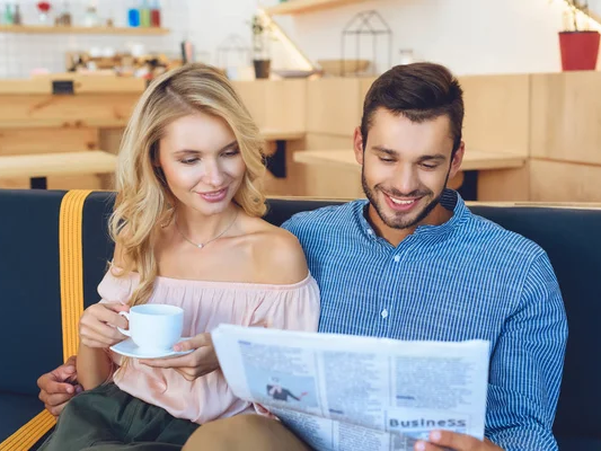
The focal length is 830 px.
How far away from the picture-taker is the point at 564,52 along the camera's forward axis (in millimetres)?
2916

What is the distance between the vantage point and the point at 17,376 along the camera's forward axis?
1.77 meters

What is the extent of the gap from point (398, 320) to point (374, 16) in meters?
3.66

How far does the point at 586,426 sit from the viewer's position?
60.7 inches

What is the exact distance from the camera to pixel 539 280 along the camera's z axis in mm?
1339

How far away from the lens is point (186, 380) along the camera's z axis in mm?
1462

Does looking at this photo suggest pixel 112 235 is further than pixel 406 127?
Yes

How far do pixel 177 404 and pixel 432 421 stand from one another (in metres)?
0.53

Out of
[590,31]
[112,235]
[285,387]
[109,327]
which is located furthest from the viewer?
[590,31]

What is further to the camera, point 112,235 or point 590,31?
point 590,31

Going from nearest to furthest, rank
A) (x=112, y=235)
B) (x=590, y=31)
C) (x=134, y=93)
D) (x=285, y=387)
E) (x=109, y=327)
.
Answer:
(x=285, y=387)
(x=109, y=327)
(x=112, y=235)
(x=590, y=31)
(x=134, y=93)

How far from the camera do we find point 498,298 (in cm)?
136

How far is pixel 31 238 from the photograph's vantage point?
174 cm

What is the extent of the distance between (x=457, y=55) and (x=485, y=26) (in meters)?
0.27

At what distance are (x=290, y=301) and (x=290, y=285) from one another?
1.1 inches

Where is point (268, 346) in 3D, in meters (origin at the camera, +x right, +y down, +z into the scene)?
(-0.04, 0.16, 1.08)

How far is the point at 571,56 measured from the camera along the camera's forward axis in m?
2.89

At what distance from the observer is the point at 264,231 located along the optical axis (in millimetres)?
1544

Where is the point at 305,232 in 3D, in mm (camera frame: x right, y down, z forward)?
(9, 14, 1584)

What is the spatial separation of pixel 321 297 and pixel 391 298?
141 mm

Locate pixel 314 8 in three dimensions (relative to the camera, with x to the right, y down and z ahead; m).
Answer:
(0.09, -1.40, 5.38)

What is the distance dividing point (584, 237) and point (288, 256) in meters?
0.54

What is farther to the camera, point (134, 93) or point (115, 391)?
point (134, 93)
